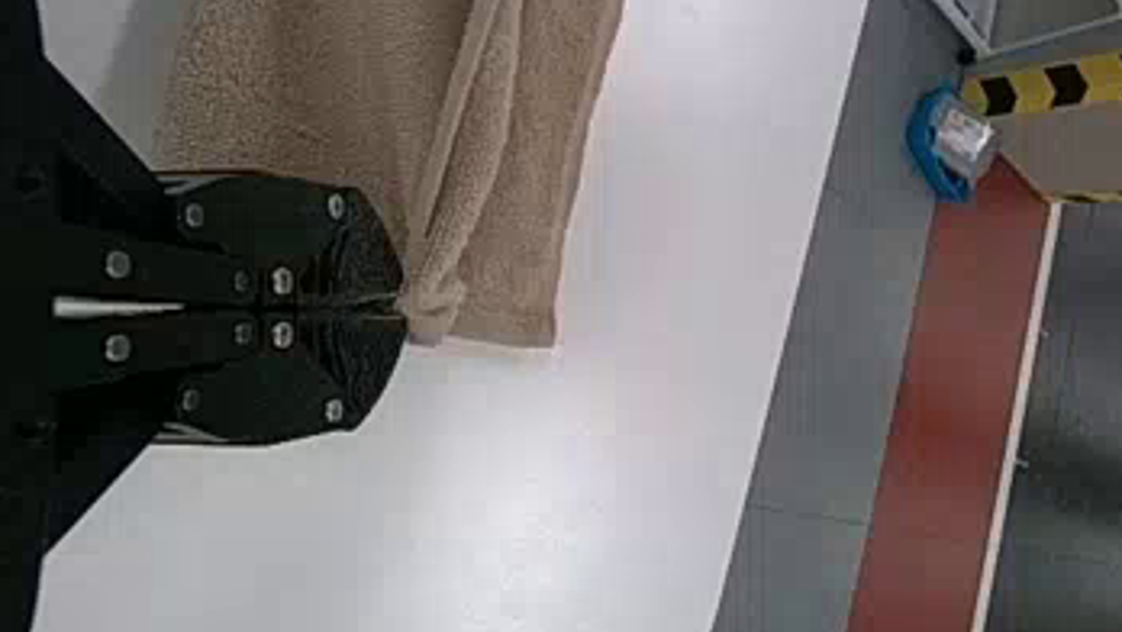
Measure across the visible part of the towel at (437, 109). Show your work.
Actual size ≈ 16.0 cm
Opposite edges: (176, 56), (584, 140)
Size in pixels = √((584 − 176)² + (140 − 56)²) = 417 px
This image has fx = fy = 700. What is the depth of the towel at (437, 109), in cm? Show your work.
Distance = focal length × actual size ÷ size in pixels = 700 × 16.0 ÷ 417 = 26.9 cm
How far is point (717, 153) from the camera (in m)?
0.406
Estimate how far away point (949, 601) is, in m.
2.387
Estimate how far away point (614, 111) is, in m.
0.357
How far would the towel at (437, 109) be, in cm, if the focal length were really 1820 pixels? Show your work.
Distance = focal length × actual size ÷ size in pixels = 1820 × 16.0 ÷ 417 = 69.8 cm
